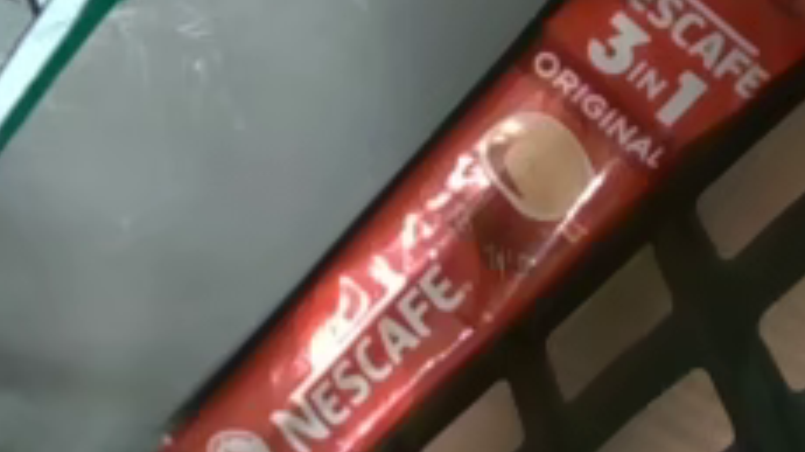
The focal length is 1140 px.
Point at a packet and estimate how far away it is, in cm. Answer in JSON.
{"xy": [698, 5], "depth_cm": 16.4}
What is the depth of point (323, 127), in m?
0.18
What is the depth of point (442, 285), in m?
0.19
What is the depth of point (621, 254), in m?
0.18
